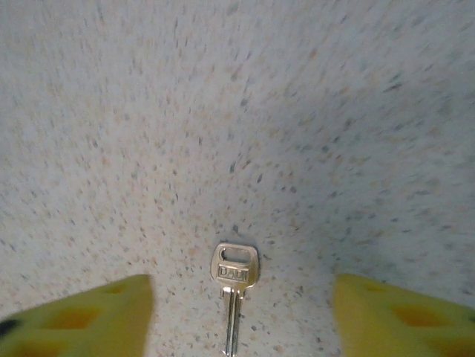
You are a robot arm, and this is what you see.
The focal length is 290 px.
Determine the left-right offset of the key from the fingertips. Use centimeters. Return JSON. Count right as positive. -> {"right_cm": -0.3}
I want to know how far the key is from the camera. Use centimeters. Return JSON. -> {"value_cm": 14.4}
